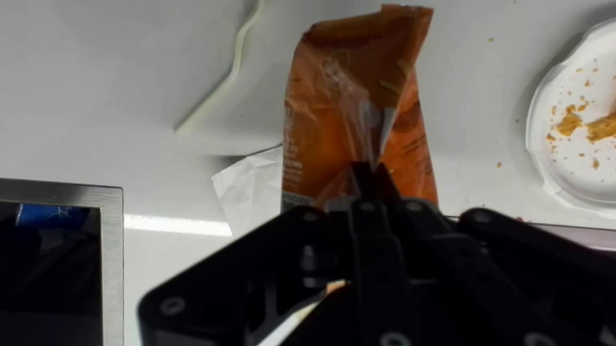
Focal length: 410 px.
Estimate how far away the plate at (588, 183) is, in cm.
30.3
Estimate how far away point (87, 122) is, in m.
0.302
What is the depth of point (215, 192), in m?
0.316
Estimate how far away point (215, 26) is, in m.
0.287
